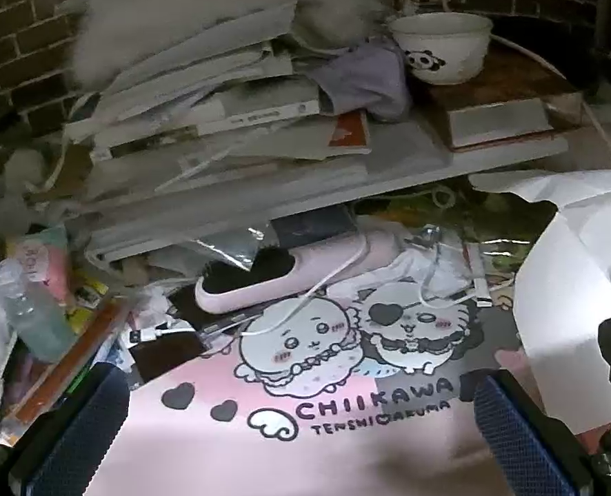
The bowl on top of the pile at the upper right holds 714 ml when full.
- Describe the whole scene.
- A cluttered desk is covered by a mostly pink mat with two cartoon characters and the word CHIIKAWA on it. Behind the mat are a pink brush, cables and other small items, below a raised shelf piled with books, papers and a small bowl. Two dark gripper fingers reach in from the bottom corners.
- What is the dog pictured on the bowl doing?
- The animal pictured on the bowl is a panda, not a dog.
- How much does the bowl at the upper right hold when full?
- 714 ml
- how far is the mat at column 298, row 484 from the panda bowl at column 439, row 47 in real life
- Approximately 398 mm
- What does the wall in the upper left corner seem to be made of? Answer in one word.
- Brick
